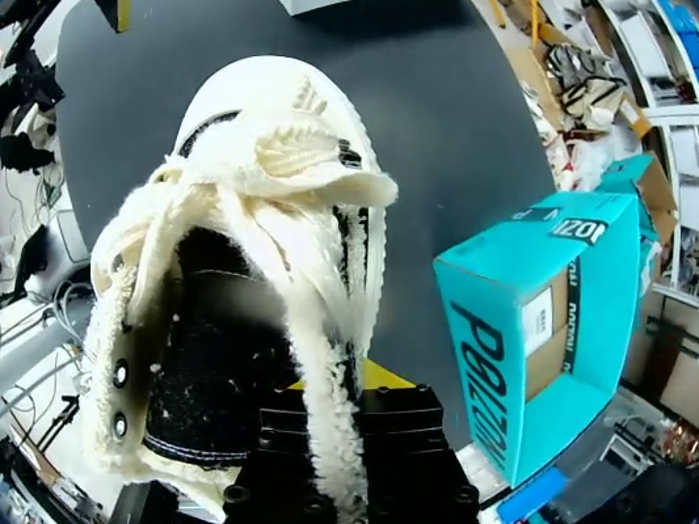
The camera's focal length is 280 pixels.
Operator: The teal shoebox at (537, 332): more than 19 cm from the lens or not? Return a boolean.
Robot: True
Operator: How much extra depth does pixel (463, 168) have over pixel (491, 252) (cm)?
Robot: 4.4 cm
Operator: camera distance: pixel (398, 334) less than pixel (315, 58)? Return a boolean.
Robot: False
Operator: How far from the camera would you say pixel (407, 274) is (cm)?
Robot: 33.2 cm
Operator: Depth ordering question: pixel (538, 368) in front of pixel (585, 258) relative to the camera? Return a boolean.
Robot: False
